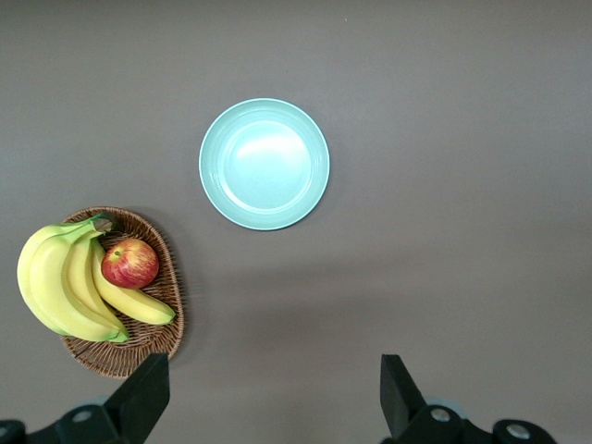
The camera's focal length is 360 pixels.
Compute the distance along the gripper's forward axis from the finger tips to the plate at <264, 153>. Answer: roughly 40.9 cm
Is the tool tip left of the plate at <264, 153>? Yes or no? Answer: no
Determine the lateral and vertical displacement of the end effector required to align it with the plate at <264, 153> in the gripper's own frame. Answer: left by 4.5 cm / up by 14.1 cm
